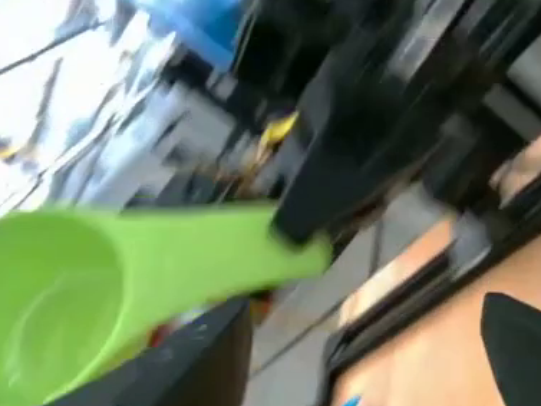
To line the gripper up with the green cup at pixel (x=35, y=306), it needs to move 5 inches left.
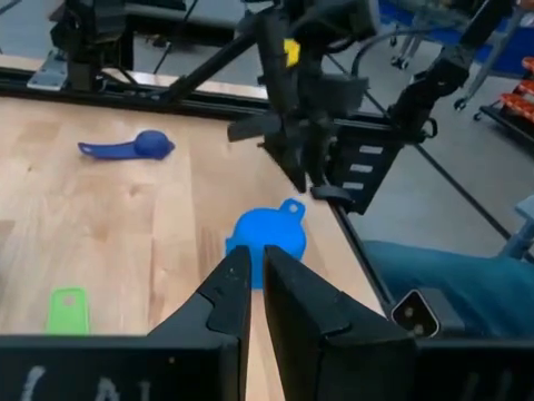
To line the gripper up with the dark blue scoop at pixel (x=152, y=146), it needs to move 4 inches left.
